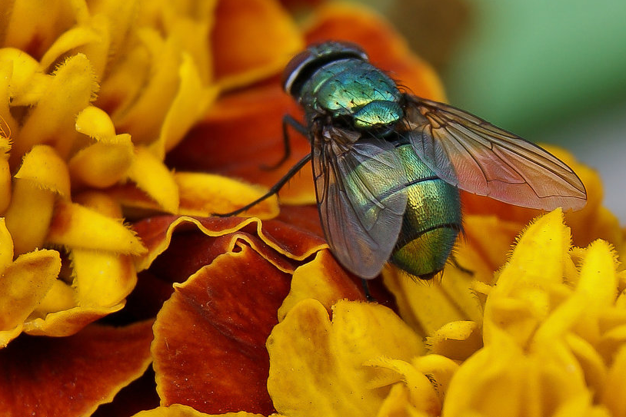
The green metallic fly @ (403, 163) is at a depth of 5.9 centimeters.
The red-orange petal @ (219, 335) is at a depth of 5.5 centimeters.
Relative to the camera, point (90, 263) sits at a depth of 5.7 centimeters.
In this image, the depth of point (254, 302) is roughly 5.5 centimeters.
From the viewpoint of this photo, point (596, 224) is 5.9 centimeters away.
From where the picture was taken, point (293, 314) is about 5.3 centimeters away.
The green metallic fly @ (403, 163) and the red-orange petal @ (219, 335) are 0.9 centimeters apart.
